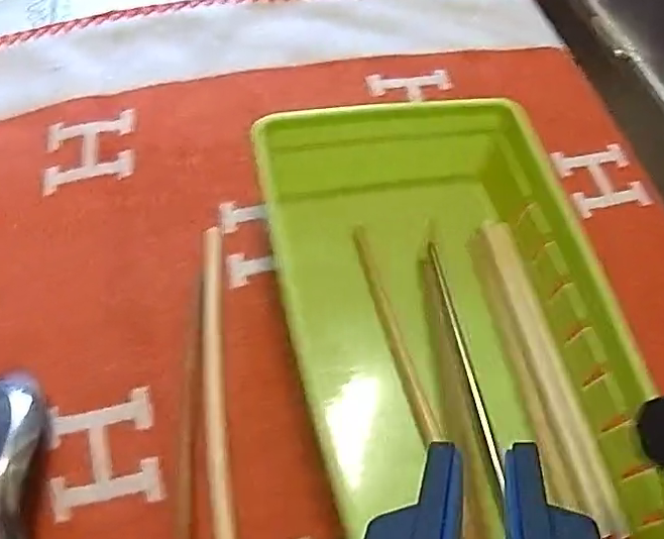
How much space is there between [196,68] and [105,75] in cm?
5.3

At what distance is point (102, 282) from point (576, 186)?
0.785 feet

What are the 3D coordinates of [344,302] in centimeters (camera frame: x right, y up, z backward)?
(0.5, -1.3, -25.9)

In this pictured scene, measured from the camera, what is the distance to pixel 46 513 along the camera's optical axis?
0.21 m

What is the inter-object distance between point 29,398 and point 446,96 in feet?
0.85

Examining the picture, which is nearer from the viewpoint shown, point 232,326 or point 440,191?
point 232,326

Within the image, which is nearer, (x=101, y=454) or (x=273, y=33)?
(x=101, y=454)

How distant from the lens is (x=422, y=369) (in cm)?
24.6

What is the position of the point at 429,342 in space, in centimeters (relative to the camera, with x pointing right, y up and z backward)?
(4.0, -3.0, -25.3)

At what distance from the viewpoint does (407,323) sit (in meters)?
0.26

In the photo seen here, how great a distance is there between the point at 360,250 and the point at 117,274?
4.26 inches

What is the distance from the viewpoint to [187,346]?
0.25 metres

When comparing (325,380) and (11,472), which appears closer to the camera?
(11,472)

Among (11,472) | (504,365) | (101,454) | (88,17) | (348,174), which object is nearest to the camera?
(11,472)

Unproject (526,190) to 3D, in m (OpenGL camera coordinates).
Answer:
(0.085, 0.036, -0.263)

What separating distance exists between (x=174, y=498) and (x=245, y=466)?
0.03 metres

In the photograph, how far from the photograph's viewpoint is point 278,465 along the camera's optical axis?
224mm

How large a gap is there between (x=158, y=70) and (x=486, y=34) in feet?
0.66

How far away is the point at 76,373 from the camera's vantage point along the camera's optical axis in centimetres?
23.6

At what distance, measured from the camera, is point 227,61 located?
33.3 centimetres

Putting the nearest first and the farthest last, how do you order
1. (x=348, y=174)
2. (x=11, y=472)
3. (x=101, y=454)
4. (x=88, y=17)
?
(x=11, y=472), (x=101, y=454), (x=348, y=174), (x=88, y=17)

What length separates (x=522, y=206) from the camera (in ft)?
0.88

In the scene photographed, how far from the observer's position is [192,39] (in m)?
0.34
